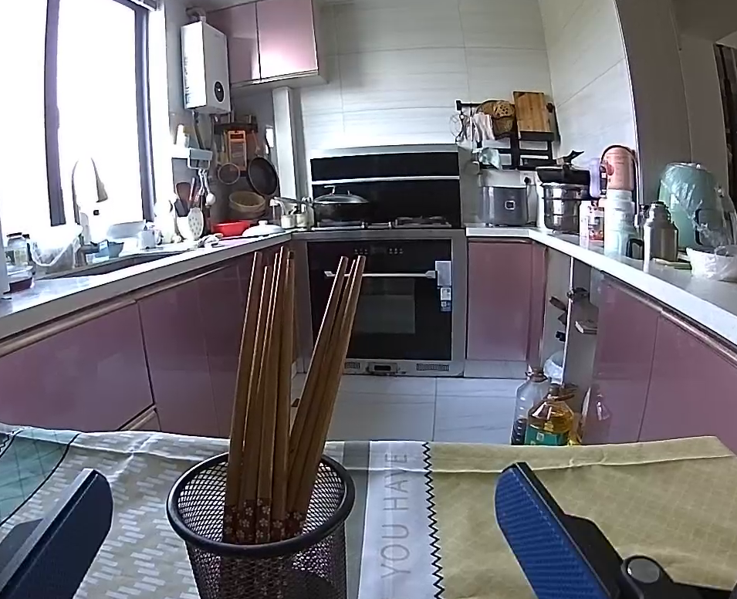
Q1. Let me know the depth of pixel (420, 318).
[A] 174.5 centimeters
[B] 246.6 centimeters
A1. B

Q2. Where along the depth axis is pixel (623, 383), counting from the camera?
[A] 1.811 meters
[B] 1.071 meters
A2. B

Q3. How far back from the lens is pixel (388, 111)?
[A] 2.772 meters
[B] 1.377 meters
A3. A

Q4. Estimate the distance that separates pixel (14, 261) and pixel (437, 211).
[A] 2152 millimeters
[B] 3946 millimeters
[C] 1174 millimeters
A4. A

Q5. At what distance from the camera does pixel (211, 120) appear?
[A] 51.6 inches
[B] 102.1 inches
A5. B

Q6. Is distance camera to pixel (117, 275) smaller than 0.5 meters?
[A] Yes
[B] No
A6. B

